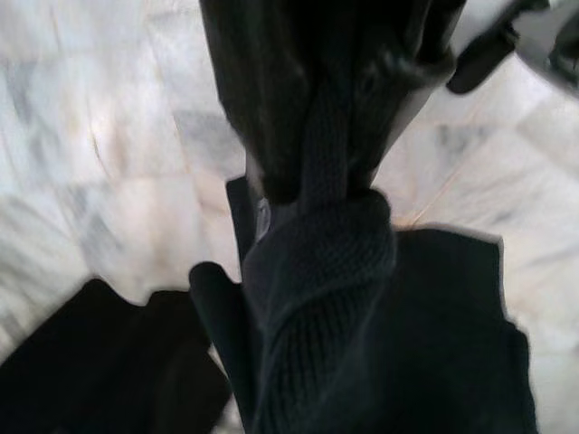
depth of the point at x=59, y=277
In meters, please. about 0.986 m
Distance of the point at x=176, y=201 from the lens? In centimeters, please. about 85.1 cm
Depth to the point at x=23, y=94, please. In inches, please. about 30.7 in
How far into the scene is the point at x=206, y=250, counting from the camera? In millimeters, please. about 903 mm
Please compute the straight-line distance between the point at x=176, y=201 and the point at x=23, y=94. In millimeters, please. about 392 mm
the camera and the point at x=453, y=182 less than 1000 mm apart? yes
